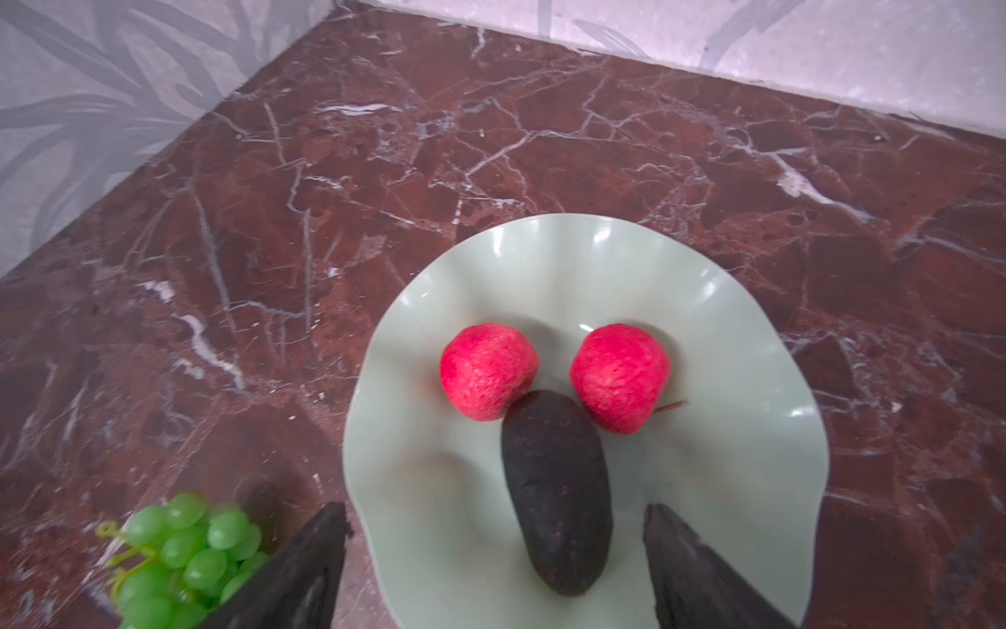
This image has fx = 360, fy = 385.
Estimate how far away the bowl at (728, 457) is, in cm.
17.3
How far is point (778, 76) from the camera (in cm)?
35.0
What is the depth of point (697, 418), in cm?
19.9
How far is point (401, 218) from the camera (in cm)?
34.0
